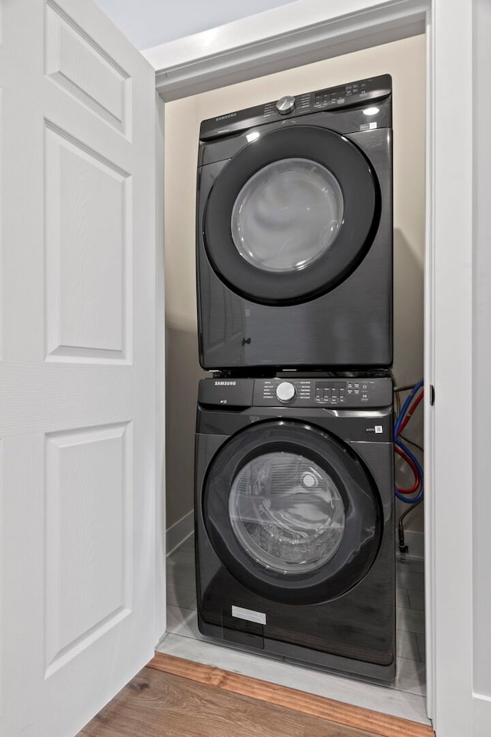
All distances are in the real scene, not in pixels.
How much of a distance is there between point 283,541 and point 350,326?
2.17 ft

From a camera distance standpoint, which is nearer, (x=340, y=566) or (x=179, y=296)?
(x=340, y=566)

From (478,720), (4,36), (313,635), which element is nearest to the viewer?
(4,36)

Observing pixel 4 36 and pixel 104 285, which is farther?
pixel 104 285

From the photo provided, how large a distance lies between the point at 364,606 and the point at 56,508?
0.84 metres

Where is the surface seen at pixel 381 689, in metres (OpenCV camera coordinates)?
(0.38, 0.89, 1.18)

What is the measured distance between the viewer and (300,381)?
4.07 ft

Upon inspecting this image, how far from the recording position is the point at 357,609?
1161mm

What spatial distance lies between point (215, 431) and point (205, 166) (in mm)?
858

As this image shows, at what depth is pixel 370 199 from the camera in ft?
3.82

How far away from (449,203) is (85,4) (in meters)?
1.02

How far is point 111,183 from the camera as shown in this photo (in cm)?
115

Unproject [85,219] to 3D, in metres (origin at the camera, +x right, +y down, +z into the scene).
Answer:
(-0.40, -0.37, 1.06)

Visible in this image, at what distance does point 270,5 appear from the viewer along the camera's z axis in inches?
65.2

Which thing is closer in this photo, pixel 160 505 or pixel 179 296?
pixel 160 505

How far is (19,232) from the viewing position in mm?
871

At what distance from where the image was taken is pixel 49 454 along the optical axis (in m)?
0.95

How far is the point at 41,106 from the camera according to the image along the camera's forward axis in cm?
92

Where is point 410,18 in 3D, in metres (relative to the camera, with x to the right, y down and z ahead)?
(0.44, -0.93, 1.13)

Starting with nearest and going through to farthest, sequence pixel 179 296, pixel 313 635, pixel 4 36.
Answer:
pixel 4 36
pixel 313 635
pixel 179 296

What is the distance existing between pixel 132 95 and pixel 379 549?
4.77 ft

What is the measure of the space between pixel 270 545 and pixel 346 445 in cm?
39

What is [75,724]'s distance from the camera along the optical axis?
3.30ft
